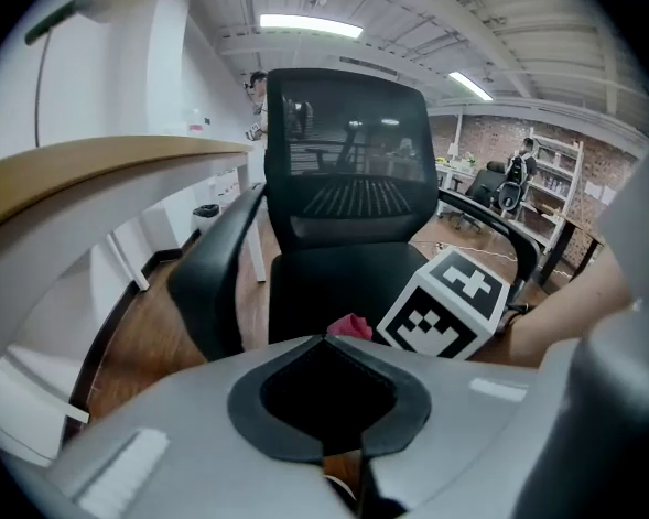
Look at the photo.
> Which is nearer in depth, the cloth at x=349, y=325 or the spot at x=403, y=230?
The cloth at x=349, y=325.
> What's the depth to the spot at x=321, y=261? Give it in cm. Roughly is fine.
47 centimeters.
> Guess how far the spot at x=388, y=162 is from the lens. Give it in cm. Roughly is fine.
41 centimeters.
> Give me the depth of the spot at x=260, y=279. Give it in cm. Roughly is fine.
100 centimeters.
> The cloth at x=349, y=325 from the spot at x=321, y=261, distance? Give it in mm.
249 millimeters.
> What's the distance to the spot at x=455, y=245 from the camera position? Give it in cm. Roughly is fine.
157 centimeters.
